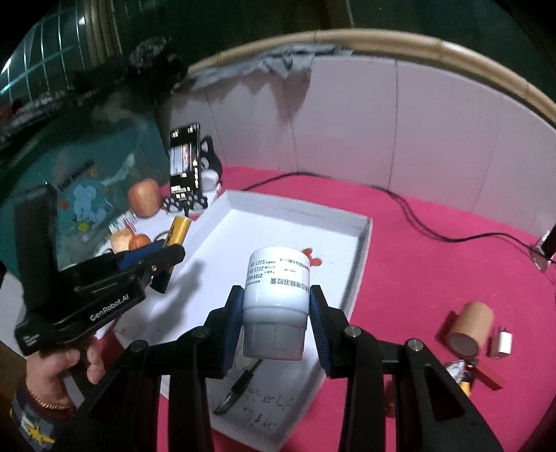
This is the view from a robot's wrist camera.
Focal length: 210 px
(1) the depth at the white bottle at [276, 299]? Round it. Tell me briefly.
Solution: Close to 10cm.
(2) Which lies at the greater depth: pixel [265, 320] or pixel [234, 267]? Tell me briefly.
Solution: Pixel [234, 267], I'd say.
(3) What's the straight distance from the red worktop at [434, 271] over to the white bottle at [276, 299]? Round it. Tell me briefly.
Solution: Roughly 27cm in a straight line.
(4) Find the distance between the red worktop at [434, 271] and the camera. Round it. Tell me briefly.
Solution: About 24cm from the camera.
(5) Find the distance between pixel [314, 358] and the camera. Round it. Tell me briefly.
Solution: Approximately 20cm.
(6) Which is nearer to us in this shot, pixel [228, 210] or pixel [329, 344]? Tell me briefly.
Solution: Going with pixel [329, 344].
(7) How far is pixel [314, 358] located from pixel [174, 65]? Round it. Tell me briefly.
Solution: About 62cm apart.
(8) Camera-to-pixel [350, 186] range? Round it. Tell me briefly.
Solution: 40cm or so.
